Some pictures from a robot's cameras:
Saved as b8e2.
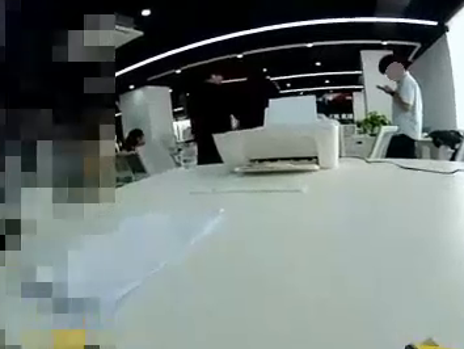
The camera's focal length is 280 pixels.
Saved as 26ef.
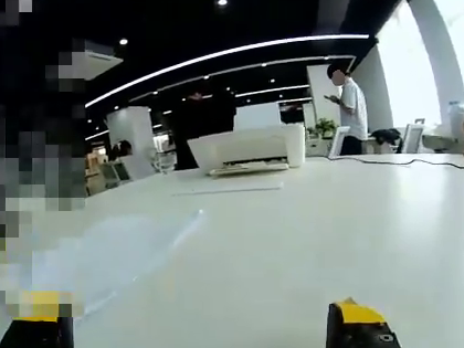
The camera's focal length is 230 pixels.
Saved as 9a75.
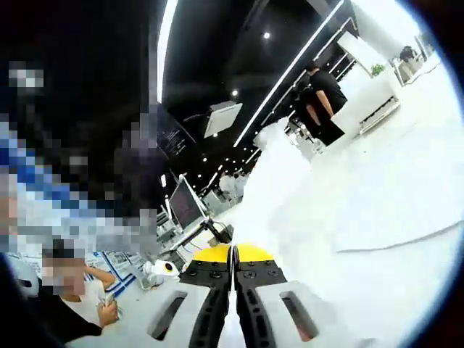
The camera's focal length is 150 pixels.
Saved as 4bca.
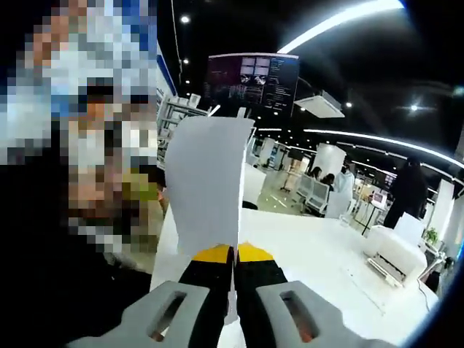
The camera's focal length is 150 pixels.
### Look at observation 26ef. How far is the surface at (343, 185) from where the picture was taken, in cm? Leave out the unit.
46.9

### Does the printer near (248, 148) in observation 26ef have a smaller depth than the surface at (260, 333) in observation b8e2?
No

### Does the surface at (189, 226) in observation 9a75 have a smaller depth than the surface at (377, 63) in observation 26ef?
Yes

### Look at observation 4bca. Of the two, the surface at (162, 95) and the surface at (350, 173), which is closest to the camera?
surface at (350, 173)

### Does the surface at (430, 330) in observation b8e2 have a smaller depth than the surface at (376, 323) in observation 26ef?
No

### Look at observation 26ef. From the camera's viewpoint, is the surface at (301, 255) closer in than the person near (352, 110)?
Yes

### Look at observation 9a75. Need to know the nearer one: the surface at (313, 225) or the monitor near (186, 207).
surface at (313, 225)

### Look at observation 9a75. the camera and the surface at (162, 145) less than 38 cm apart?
No

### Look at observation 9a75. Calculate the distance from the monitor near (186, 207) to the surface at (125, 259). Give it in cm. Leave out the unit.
288.6

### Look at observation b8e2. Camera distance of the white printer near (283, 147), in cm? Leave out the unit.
92.3

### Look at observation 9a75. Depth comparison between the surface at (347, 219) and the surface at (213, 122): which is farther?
surface at (213, 122)

